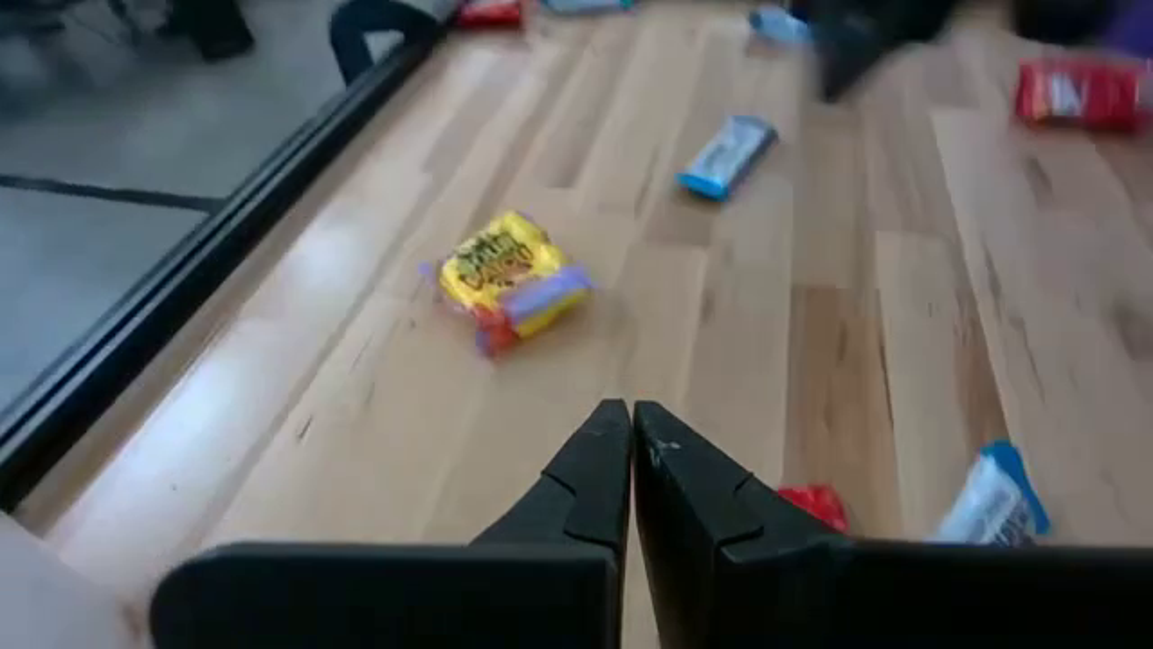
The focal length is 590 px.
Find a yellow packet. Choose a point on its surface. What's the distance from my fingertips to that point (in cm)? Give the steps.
Where the fingertips would meet: pixel (634, 431), depth ≈ 11.0 cm
Yellow packet: pixel (510, 278), depth ≈ 29.7 cm
Ahead = object depth - fingertip depth = 29.7 - 11.0 = 18.7 cm
Right of the fingertips ≈ -4.5 cm
Down from the fingertips ≈ -4.5 cm
Total distance = √(ahead² + right² + down²) = √(18.7² + (-4.5)² + (-4.5)²) = 19.8 cm
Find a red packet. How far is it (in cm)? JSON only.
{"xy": [1074, 91], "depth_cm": 38.2}
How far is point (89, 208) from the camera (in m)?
2.030
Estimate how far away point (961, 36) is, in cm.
47.3
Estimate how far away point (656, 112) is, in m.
0.431
